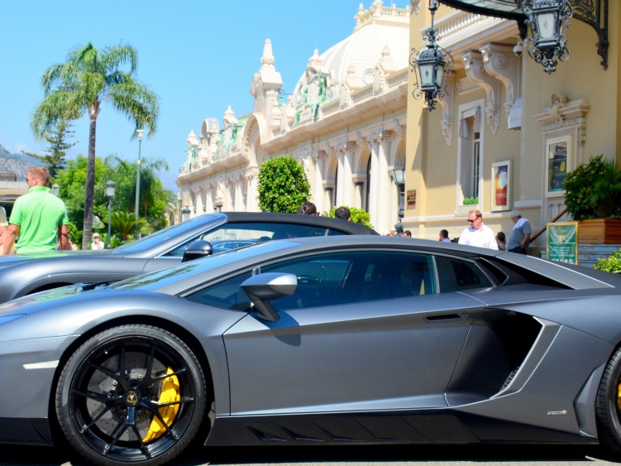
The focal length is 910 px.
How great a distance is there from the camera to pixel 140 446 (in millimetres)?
4375

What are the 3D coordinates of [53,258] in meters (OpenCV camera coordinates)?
(-1.92, 0.19, 6.79)

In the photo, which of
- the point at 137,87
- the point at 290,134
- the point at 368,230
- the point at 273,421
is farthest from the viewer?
the point at 290,134

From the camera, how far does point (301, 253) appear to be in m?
4.76

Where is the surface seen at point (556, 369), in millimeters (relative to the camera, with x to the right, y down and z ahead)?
(1268, 704, 4727)

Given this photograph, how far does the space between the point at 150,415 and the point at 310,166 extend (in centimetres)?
4383

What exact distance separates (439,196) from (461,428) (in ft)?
67.3

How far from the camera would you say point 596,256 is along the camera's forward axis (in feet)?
50.3

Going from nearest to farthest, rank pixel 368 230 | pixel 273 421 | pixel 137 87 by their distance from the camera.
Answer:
pixel 273 421, pixel 368 230, pixel 137 87

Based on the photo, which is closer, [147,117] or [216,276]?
[216,276]

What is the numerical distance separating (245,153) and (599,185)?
46.8 meters

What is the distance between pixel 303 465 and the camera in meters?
4.64

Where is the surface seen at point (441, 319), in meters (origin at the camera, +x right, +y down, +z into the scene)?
(0.67, 0.44, 4.69)

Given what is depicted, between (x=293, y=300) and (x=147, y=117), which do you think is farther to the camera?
(x=147, y=117)

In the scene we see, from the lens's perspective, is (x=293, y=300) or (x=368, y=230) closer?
(x=293, y=300)

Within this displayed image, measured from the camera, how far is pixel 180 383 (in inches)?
173

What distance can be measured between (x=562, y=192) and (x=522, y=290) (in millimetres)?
13692

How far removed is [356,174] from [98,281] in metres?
36.3

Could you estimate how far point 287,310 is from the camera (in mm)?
4551

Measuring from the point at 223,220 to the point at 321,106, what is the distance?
127ft

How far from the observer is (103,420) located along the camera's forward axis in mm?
4356

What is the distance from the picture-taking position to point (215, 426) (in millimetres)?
4362

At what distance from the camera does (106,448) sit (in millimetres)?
4308
